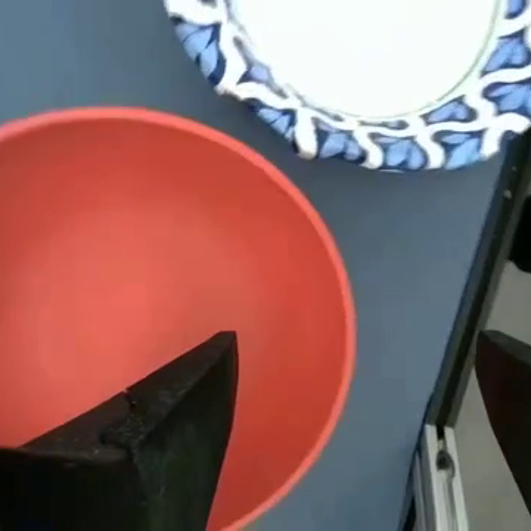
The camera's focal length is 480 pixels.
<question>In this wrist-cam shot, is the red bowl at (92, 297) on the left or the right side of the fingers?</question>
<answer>Left</answer>
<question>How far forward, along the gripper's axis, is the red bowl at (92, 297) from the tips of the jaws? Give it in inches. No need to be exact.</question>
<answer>Approx. 4in</answer>
